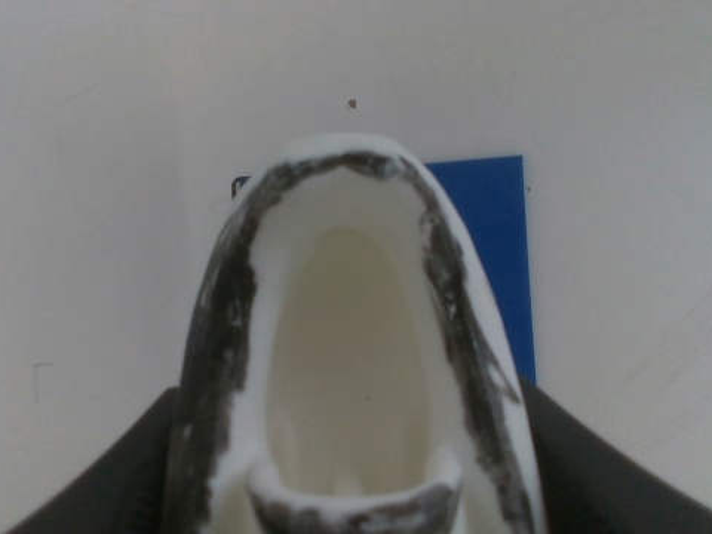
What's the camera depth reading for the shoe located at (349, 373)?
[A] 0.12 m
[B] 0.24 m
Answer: A
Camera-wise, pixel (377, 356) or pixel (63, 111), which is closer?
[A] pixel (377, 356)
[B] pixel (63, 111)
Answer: A
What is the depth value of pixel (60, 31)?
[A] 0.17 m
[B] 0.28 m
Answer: B
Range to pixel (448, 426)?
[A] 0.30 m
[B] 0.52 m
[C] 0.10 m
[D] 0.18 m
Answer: C
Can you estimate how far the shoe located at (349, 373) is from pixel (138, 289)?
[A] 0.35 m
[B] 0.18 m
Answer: B
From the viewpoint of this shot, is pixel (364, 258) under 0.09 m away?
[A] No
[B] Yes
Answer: A
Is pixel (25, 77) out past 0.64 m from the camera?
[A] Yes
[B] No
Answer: B
